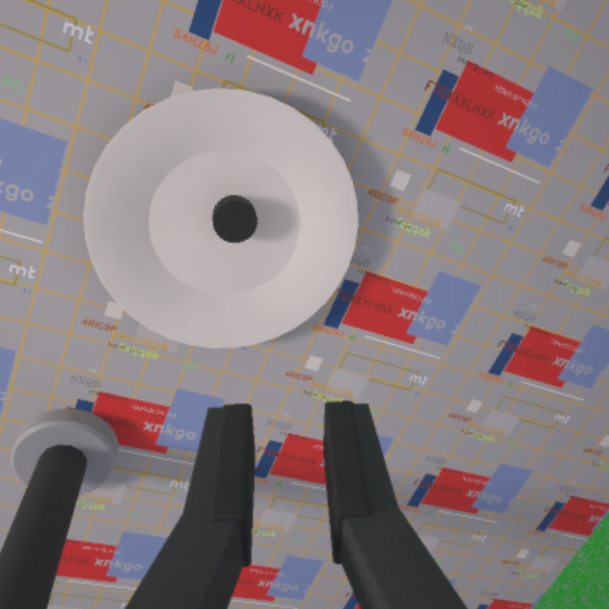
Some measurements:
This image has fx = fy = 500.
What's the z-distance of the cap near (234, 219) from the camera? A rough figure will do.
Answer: 15 in from the camera.
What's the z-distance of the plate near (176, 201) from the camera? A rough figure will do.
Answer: 15 in from the camera.
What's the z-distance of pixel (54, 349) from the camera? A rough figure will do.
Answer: 17 in from the camera.
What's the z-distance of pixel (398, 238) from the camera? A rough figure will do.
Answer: 17 in from the camera.
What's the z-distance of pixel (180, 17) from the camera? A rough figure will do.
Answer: 13 in from the camera.
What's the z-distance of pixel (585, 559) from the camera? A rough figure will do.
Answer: 76 in from the camera.
